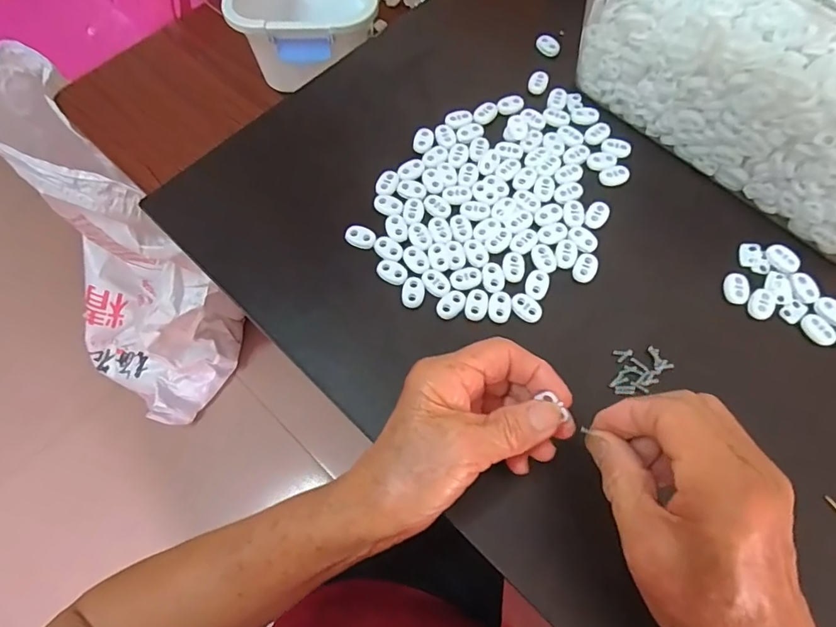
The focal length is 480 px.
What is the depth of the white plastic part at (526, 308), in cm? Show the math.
Edge pixels: (511, 298), (540, 318)
True span ≈ 2.4 cm
Span in the image = √((540 - 511)² + (318 - 298)²) = 35 px
Depth = focal length · true span / span in the image = 480 · 2.4 / 35 = 32.9 cm
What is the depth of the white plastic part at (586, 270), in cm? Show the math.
Edge pixels: (585, 253), (585, 283)
True span ≈ 2.1 cm
Span in the image = 283 - 253 = 30 px
Depth = focal length · true span / span in the image = 480 · 2.1 / 30 = 33.6 cm
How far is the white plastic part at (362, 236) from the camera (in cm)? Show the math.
Edge pixels: (345, 232), (375, 242)
True span ≈ 2.3 cm
Span in the image = √((375 - 345)² + (242 - 232)²) = 32 px
Depth = focal length · true span / span in the image = 480 · 2.3 / 32 = 34.5 cm
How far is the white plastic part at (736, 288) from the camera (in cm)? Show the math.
Edge pixels: (736, 272), (736, 305)
True span ≈ 2.3 cm
Span in the image = 305 - 272 = 33 px
Depth = focal length · true span / span in the image = 480 · 2.3 / 33 = 33.5 cm
